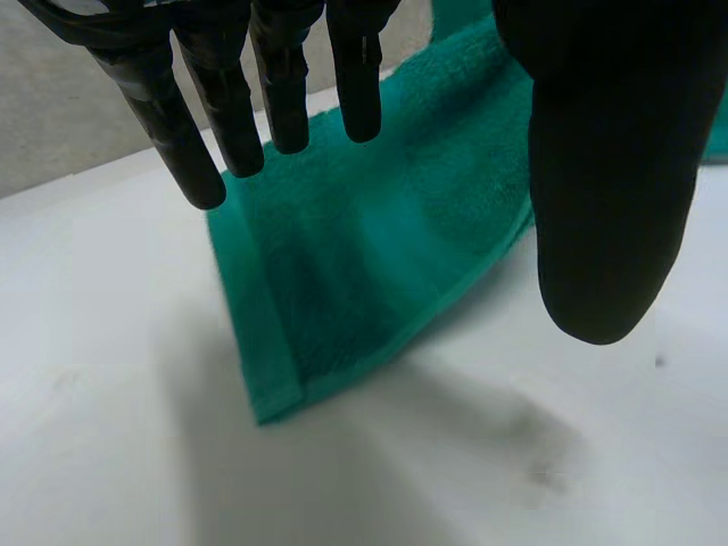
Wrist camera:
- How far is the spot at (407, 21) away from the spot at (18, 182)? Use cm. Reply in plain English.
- Approximately 66 cm.
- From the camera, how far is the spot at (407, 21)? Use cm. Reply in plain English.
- 80 cm, roughly.
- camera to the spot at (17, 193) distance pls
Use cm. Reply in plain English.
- 57 cm from the camera.
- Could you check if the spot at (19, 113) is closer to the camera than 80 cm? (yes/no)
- yes
